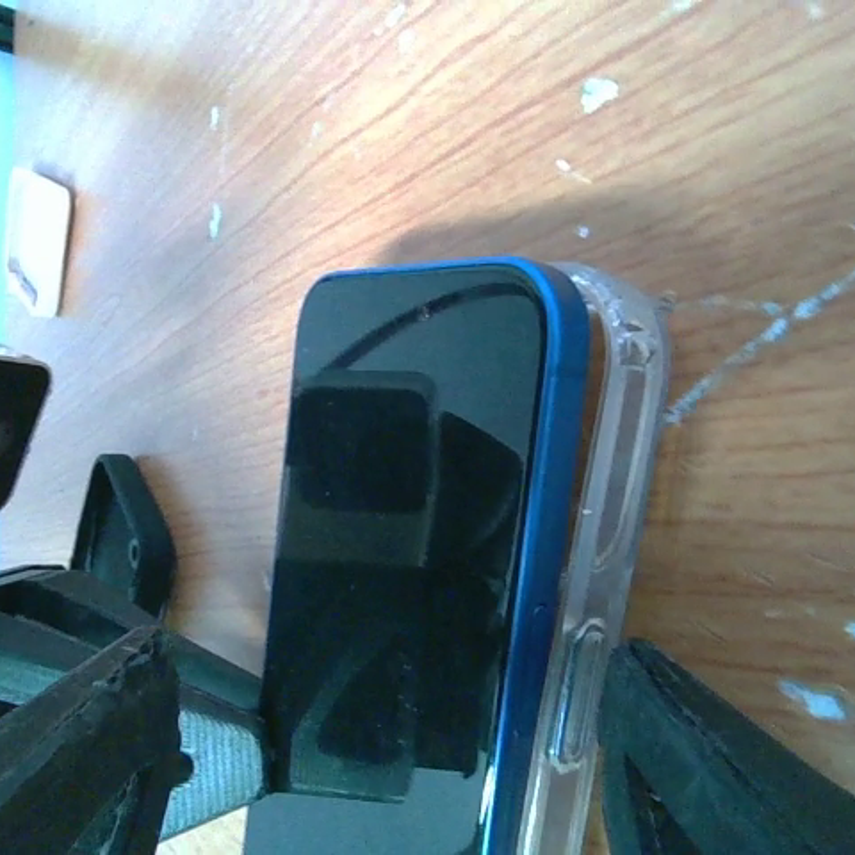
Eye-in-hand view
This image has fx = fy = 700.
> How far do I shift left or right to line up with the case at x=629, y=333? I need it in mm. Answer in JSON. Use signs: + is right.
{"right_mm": 31}
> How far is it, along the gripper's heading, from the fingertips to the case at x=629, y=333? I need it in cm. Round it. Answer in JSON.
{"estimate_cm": 2}
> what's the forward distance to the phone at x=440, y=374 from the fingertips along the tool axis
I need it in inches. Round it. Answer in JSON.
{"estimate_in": 1}
